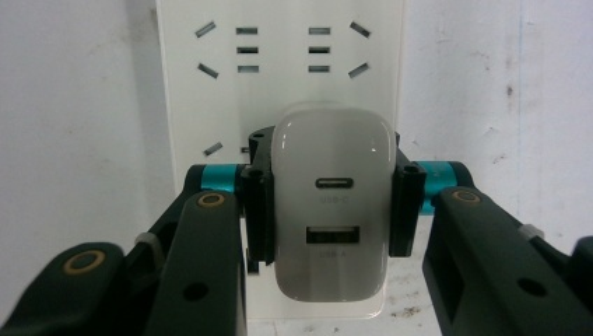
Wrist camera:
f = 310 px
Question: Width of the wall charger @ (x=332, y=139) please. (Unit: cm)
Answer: 3.0 cm

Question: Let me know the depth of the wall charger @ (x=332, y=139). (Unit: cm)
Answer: 7.6 cm

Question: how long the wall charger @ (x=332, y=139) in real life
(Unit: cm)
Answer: 5.3 cm

